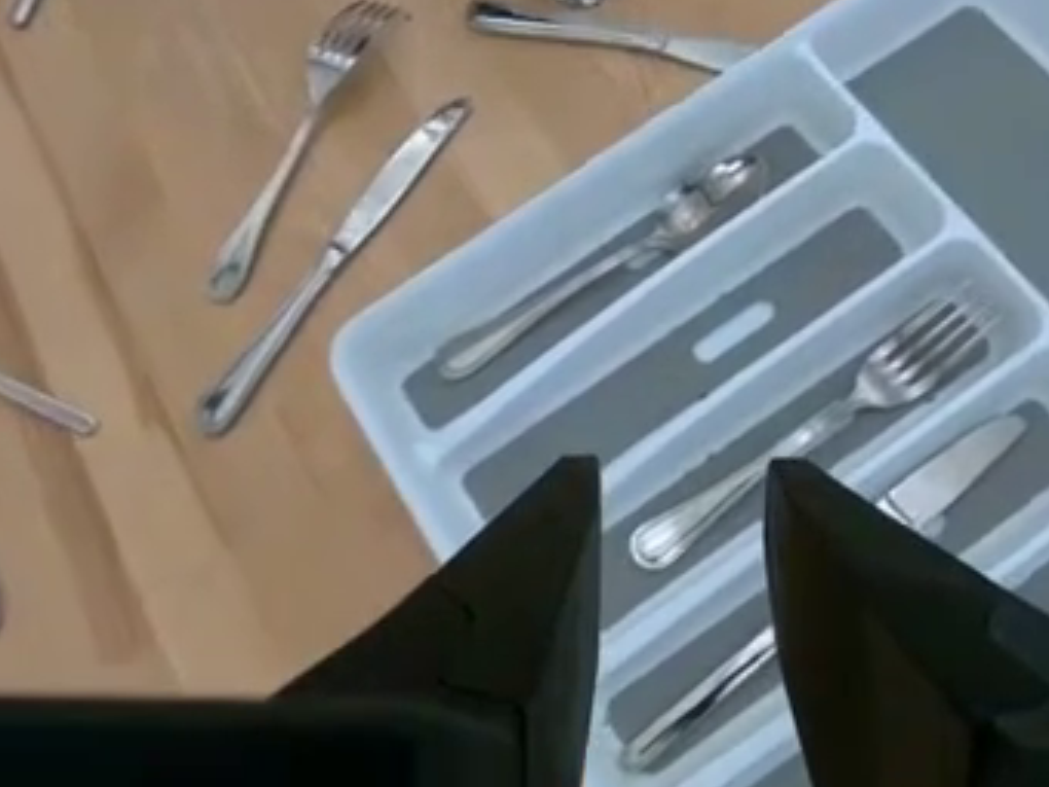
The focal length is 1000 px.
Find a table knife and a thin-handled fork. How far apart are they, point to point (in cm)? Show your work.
Table knife: pixel (226, 396), depth ≈ 49.1 cm
Thin-handled fork: pixel (334, 54), depth ≈ 54.3 cm
Offset across the image ≈ 18.6 cm
Depth offset = 54.3 − 49.1 = 5.2 cm
Straight-line distance = √(offset across the image² + depth offset²) = √(18.6² + 5.2²) = 19.3 cm
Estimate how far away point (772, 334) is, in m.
0.466
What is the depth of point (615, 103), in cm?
52.4
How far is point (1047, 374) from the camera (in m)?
0.418
